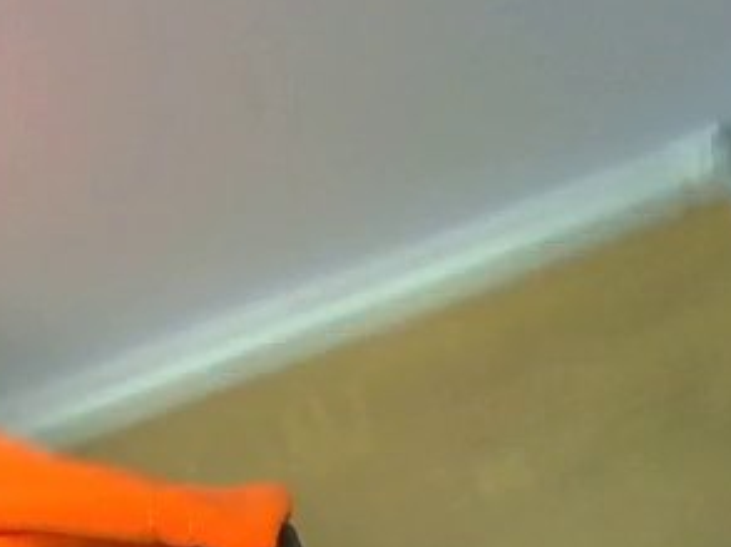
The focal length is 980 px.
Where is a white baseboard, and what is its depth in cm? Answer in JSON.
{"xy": [476, 257], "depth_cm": 64.7}
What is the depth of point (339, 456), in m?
0.607
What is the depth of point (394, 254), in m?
0.647
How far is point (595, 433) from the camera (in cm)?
56.6
